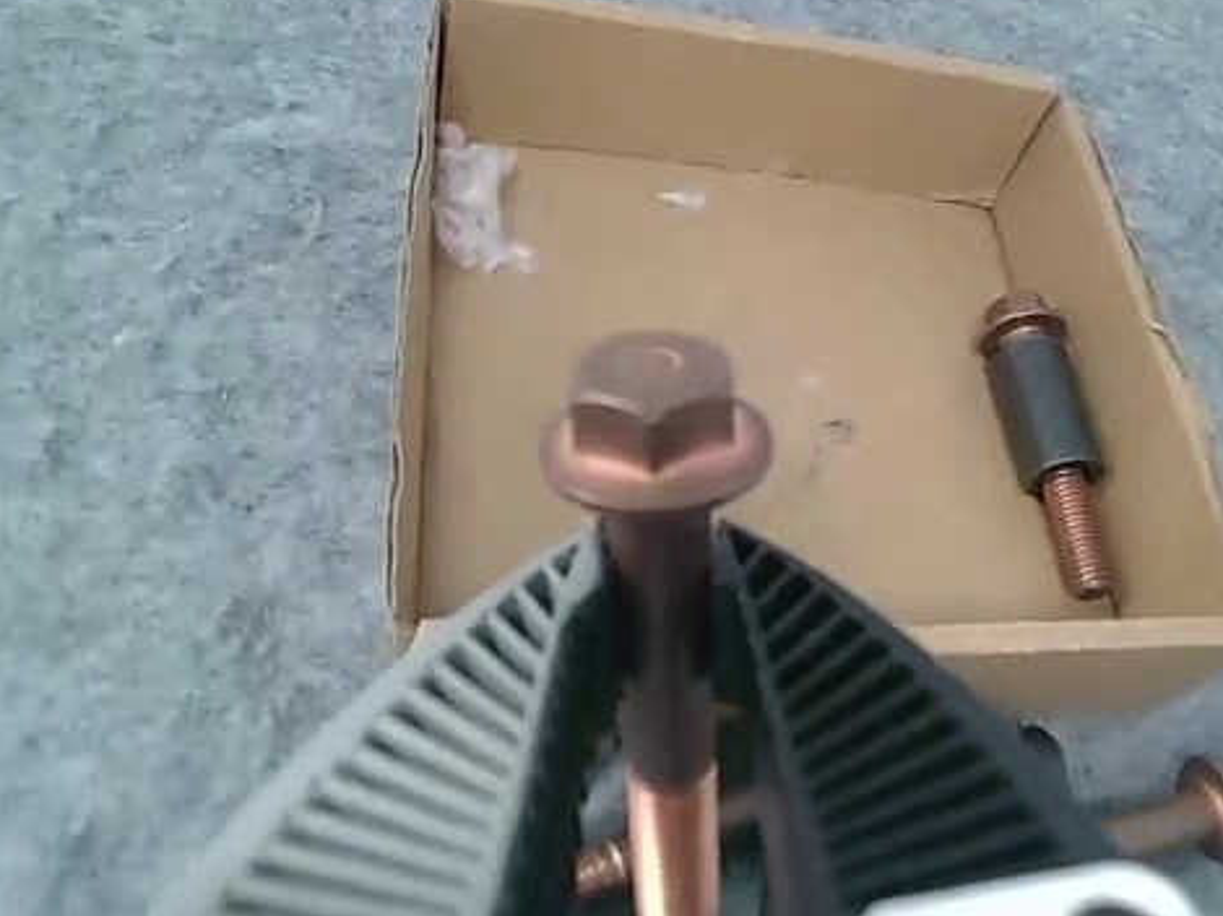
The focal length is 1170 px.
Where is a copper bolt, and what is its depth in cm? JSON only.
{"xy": [1221, 815], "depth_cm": 22.5}
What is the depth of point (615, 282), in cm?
27.7
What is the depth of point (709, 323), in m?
0.277
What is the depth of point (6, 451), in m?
0.218
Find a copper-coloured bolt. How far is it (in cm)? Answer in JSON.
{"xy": [1031, 381], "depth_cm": 27.4}
